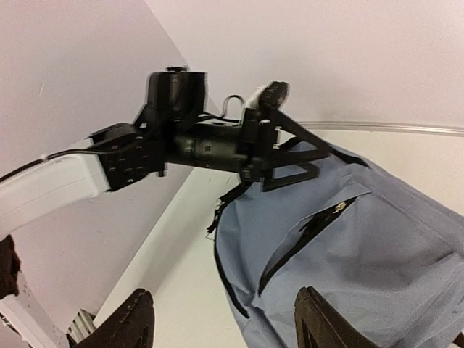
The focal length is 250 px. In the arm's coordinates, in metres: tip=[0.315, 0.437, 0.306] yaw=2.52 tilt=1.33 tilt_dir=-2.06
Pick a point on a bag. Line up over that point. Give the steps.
Bag: pixel (351, 233)
Spot straight below the gripper: below the picture
Offset right in the picture ≈ 0.064 m
Offset up in the picture ≈ 0.105 m
Picture right, in the arm's axes = (cos(yaw), sin(yaw)) = (cos(2.52), sin(2.52)) = (-0.813, 0.582)
Picture up, in the arm's axes = (-sin(yaw), cos(yaw)) = (-0.582, -0.813)
Move = offset right × picture right + offset up × picture up = 0.064 × (-0.813, 0.582) + 0.105 × (-0.582, -0.813) = (-0.113, -0.048) m
Goal = tip + move = (0.315, 0.437) + (-0.113, -0.048) = (0.202, 0.389) m
Length of the move = √((-0.113)² + (-0.048)²) = 0.123 m
Lined up to begin with (within 0.02 m)? 0.123 ≥ 0.02, so no
